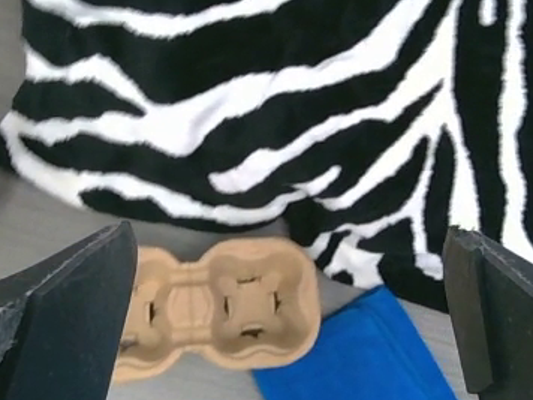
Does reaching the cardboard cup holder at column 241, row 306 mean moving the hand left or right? left
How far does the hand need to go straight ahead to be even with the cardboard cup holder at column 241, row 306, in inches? 6.2
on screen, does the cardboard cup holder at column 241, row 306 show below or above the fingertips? below
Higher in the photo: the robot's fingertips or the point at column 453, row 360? the robot's fingertips
